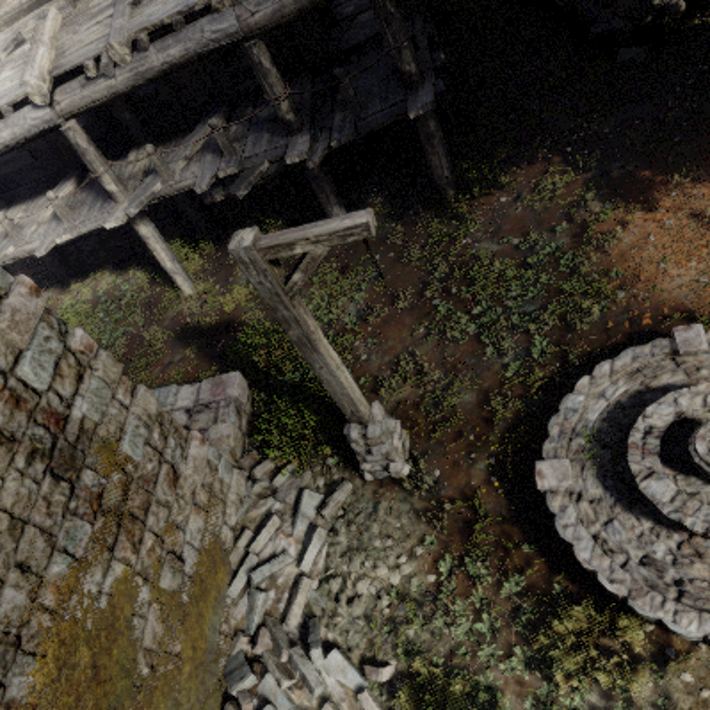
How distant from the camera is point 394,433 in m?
8.88

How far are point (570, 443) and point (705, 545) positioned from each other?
1930 millimetres

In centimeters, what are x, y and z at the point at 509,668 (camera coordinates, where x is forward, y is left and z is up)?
(693, -189, -388)

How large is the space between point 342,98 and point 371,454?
7.46 m

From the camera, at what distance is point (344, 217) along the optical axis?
5674 millimetres

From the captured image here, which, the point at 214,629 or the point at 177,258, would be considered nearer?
the point at 214,629

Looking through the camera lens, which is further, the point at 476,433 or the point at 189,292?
the point at 189,292

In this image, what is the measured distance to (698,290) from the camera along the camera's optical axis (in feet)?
29.3

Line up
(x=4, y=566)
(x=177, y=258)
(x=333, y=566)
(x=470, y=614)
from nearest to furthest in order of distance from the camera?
(x=4, y=566), (x=470, y=614), (x=333, y=566), (x=177, y=258)

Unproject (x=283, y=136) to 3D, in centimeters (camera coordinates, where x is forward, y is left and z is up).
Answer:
(1166, 146, 437)

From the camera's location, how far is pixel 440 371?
393 inches

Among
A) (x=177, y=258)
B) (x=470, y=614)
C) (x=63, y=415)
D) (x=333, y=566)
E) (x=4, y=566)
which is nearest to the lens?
(x=4, y=566)

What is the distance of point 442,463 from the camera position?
8.93m

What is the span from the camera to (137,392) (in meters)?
7.49

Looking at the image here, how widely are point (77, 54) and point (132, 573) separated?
32.2 ft

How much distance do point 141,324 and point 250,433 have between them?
5.55m

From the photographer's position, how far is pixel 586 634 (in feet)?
22.5

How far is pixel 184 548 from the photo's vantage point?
25.2ft

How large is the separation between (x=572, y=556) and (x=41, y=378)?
679 cm

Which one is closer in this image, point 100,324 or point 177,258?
point 177,258

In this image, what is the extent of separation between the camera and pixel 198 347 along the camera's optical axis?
13.0 meters

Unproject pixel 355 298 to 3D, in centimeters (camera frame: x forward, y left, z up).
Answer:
(1184, 3, 114)

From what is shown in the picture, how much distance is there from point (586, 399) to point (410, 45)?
6872mm
